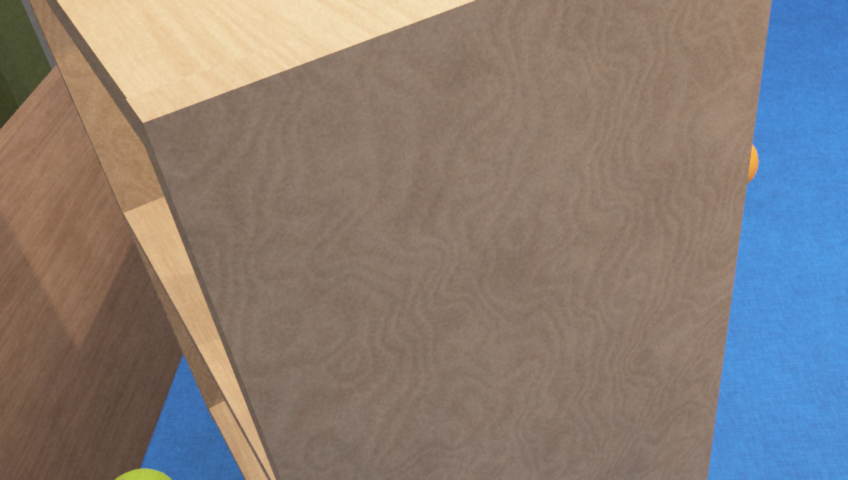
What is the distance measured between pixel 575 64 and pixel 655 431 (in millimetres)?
245

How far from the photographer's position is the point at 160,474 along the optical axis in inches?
23.79

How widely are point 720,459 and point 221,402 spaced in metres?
0.396

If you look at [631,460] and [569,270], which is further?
[631,460]

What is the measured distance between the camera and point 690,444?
48.6 centimetres

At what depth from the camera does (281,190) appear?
25.3 cm

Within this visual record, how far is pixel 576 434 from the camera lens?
1.356 ft

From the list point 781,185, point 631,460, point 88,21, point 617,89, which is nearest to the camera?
point 88,21

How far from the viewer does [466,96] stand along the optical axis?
0.895ft

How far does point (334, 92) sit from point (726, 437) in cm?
49.1

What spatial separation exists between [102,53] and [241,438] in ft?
1.485

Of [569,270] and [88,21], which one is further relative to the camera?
[569,270]

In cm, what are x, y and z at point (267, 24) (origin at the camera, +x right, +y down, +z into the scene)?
(-5.0, -6.9, 26.4)

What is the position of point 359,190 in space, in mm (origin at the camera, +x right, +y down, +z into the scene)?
(-21, -16, 269)

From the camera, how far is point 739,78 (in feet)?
1.125

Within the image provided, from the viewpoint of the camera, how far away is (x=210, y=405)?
68.6 cm

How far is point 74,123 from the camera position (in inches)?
41.02

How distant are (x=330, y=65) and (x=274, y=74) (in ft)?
0.057

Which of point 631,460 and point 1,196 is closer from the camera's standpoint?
point 631,460

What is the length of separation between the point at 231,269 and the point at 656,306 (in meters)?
0.220

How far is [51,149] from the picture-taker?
3.234 ft

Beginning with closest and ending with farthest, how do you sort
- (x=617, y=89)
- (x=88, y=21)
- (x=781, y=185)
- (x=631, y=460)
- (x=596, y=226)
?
(x=88, y=21)
(x=617, y=89)
(x=596, y=226)
(x=631, y=460)
(x=781, y=185)

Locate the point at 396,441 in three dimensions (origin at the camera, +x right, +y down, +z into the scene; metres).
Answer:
(-0.011, 0.083, 0.342)
